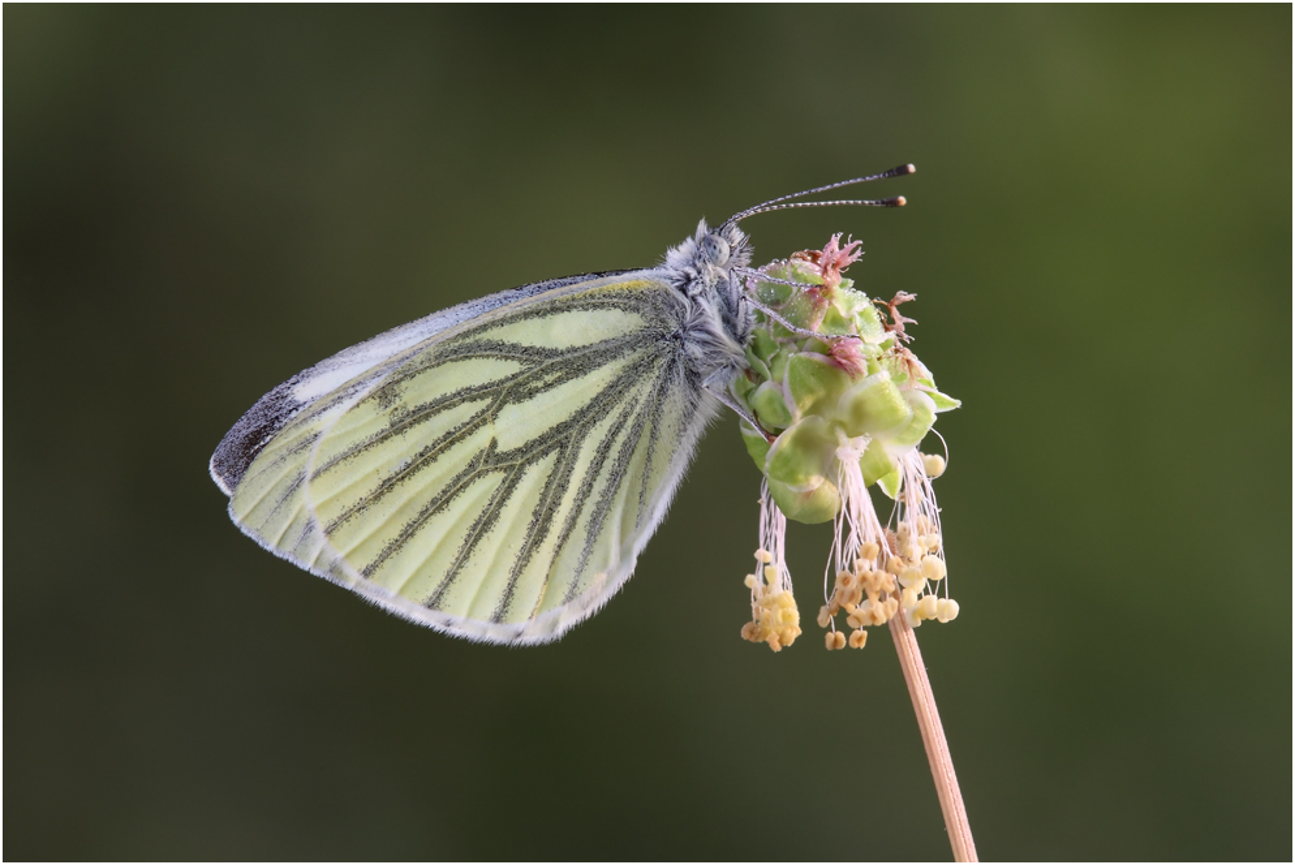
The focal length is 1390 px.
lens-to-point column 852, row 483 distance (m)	0.063
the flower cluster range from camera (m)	0.062
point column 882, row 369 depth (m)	0.062
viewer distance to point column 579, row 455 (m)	0.078
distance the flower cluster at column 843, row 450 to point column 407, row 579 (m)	0.029
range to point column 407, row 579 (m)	0.079
